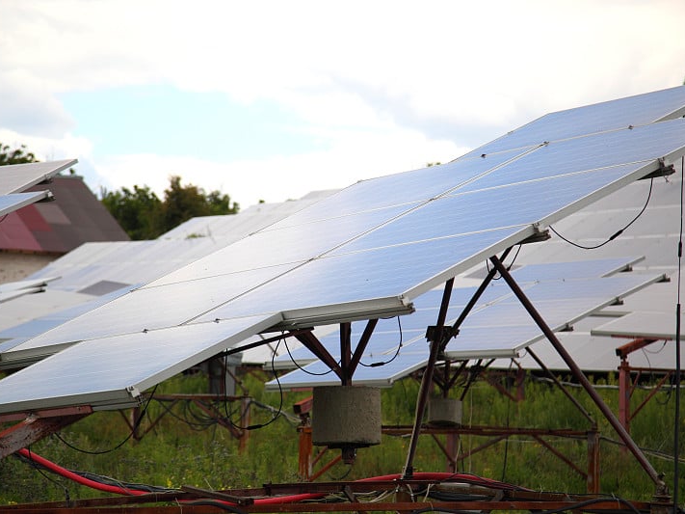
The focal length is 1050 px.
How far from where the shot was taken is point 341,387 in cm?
812

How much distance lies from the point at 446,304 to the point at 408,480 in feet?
4.58

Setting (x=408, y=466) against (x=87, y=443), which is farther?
(x=87, y=443)

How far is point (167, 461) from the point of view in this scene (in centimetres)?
1754

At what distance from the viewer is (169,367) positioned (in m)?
6.05

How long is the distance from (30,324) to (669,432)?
45.8ft

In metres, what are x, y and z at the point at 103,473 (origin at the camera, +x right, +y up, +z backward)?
(-3.95, -3.59, -17.35)

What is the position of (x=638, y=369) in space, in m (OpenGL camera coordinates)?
(5.14, -1.96, -18.26)

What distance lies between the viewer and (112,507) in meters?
7.40

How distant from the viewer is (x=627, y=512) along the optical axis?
24.4 feet

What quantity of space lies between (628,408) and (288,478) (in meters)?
5.80

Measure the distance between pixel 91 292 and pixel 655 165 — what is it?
102 feet

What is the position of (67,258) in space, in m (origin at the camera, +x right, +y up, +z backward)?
(-12.16, -0.09, -46.45)

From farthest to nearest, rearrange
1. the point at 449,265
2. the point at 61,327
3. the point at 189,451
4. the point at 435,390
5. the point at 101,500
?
the point at 435,390 → the point at 189,451 → the point at 61,327 → the point at 101,500 → the point at 449,265

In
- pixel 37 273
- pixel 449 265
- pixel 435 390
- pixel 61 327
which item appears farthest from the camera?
pixel 37 273

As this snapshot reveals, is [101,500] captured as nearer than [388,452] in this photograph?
Yes

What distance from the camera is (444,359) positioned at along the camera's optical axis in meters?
13.2

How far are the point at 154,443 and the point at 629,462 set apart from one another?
8.98 meters

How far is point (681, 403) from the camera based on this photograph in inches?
845

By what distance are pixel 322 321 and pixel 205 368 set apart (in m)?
21.3

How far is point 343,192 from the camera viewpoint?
12.6 m

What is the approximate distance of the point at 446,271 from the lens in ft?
20.8

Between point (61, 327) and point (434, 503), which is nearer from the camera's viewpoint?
point (434, 503)
